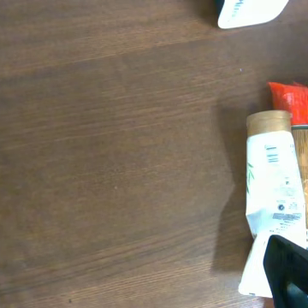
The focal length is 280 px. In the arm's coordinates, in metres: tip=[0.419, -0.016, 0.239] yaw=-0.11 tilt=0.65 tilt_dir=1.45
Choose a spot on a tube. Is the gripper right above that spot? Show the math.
Tube: at (273, 192)
Spot straight below the gripper: (126, 220)
Error right in the image ~ 0.166 m
Error up in the image ~ 0.033 m
Image right, in the arm's axes = (cos(yaw), sin(yaw)) = (cos(-0.11), sin(-0.11)) = (0.994, -0.110)
Image up, in the arm's axes = (-sin(yaw), cos(yaw)) = (0.110, 0.994)
Move = error right * image right + error up * image up = 0.166 * (0.994, -0.110) + 0.033 * (0.110, 0.994) = (0.169, 0.015) m
Target = tip + move = (0.419, -0.016) + (0.169, 0.015) = (0.588, -0.001) m
Length of the move = sqrt(0.169**2 + 0.015**2) = 0.170 m
Lined up (within 0.02 m)? 0.170 >= 0.02, so no
